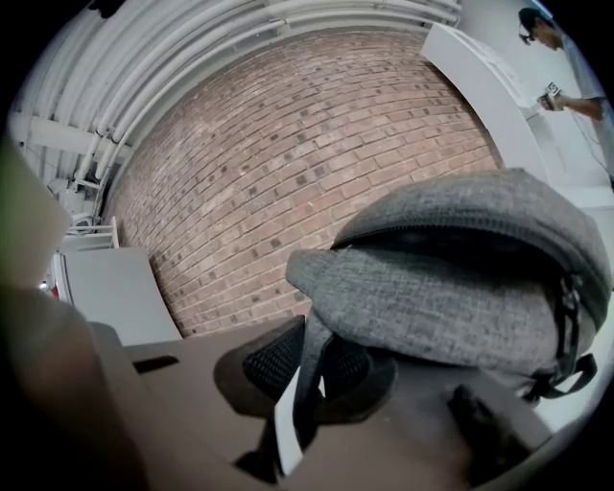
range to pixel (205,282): 0.621 metres
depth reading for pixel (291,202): 0.546 metres
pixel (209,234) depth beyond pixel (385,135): 0.117 metres
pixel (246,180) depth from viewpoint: 0.560 metres
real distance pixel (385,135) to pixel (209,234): 0.890 metres
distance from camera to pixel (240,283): 0.597 metres
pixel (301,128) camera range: 0.517 metres
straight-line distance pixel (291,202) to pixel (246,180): 0.229 metres
